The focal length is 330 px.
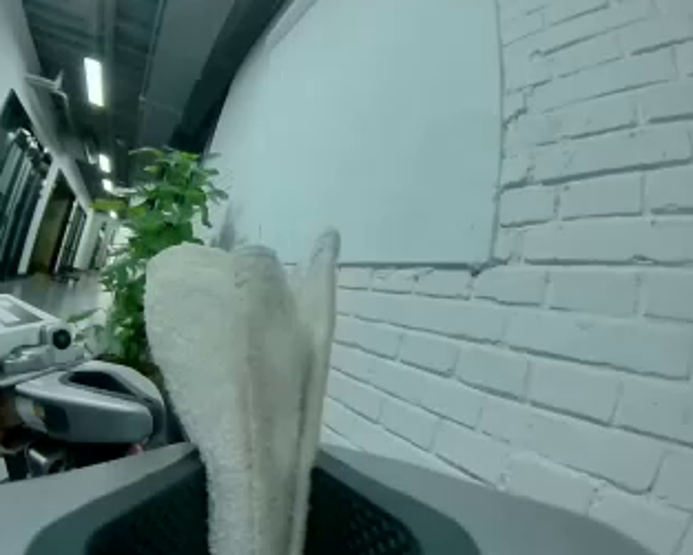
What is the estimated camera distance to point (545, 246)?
0.481m

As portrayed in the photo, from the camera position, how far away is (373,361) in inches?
27.42

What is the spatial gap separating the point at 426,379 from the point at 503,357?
0.146 metres

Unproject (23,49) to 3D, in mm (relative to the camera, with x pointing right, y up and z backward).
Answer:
(-2947, 2288, -1879)

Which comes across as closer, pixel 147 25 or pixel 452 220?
pixel 452 220

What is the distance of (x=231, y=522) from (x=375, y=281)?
69.4cm

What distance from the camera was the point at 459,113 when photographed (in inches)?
26.00

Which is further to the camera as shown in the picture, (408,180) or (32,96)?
(32,96)

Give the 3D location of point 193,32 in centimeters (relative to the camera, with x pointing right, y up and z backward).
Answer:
(-112.4, 200.2, -213.3)

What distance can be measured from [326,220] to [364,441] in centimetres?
61.0

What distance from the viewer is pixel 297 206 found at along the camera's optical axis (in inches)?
45.10

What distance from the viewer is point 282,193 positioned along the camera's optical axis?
1284 millimetres

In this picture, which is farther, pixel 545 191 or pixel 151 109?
pixel 151 109

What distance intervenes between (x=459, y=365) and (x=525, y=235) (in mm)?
229

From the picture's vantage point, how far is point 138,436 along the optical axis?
16.0 centimetres

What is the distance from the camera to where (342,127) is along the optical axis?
1.034 metres

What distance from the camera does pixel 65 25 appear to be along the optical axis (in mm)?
1918

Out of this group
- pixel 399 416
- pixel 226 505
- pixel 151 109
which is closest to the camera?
pixel 226 505

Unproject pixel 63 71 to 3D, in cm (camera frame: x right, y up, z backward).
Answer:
(-292.6, 231.2, -244.2)

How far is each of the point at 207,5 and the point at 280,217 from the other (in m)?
2.023

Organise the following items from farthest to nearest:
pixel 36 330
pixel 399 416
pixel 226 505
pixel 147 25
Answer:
pixel 147 25, pixel 399 416, pixel 36 330, pixel 226 505

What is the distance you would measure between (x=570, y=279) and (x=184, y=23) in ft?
9.770

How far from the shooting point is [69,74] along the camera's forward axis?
2.491 metres
